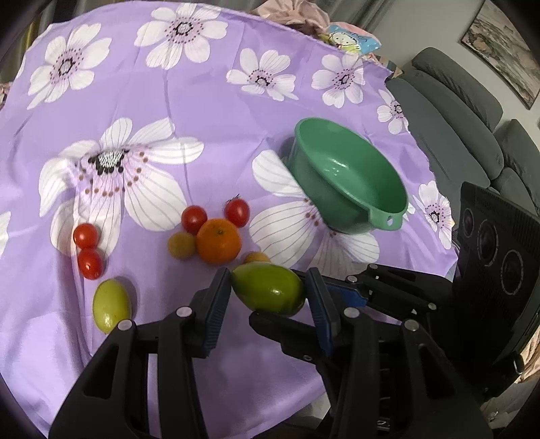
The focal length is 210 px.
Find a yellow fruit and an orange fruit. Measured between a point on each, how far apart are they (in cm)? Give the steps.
Yellow fruit: at (181, 244), depth ≈ 17.0 cm
Orange fruit: at (218, 236), depth ≈ 17.2 cm
Difference across the image ≈ 3.6 cm
Depth difference = 17.2 − 17.0 = 0.2 cm
Total distance = √(difference across the image² + depth difference²) = √(3.6² + 0.2²) = 3.6 cm
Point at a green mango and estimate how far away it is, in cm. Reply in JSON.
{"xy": [263, 285], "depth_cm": 10.6}
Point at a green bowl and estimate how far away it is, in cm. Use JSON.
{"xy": [366, 194], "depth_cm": 35.3}
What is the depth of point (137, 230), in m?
0.177
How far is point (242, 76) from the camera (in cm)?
48.3
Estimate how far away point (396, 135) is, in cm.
62.9
